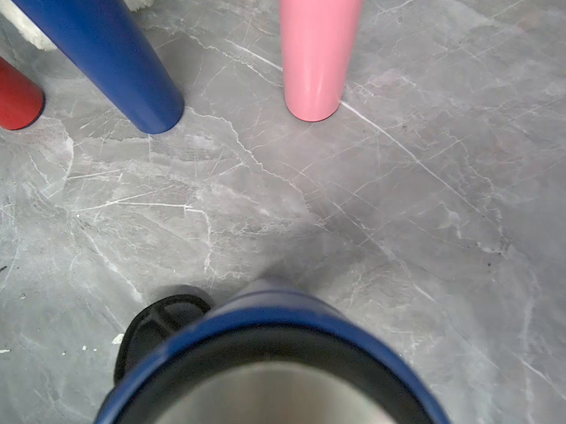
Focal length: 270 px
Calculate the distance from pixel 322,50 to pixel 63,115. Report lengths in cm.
Somewhere around 33.0 cm.
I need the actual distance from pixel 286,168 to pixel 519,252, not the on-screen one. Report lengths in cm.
Around 23.3 cm, point to point.
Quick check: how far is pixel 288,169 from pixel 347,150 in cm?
Roughly 6.7 cm.
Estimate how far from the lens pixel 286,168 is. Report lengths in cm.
Around 30.1 cm.
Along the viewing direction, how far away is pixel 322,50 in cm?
About 21.4 cm.
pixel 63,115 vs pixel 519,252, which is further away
pixel 63,115
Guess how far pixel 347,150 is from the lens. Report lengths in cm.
30.4 cm from the camera.
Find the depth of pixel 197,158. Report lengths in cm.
Somewhere near 30.8 cm.
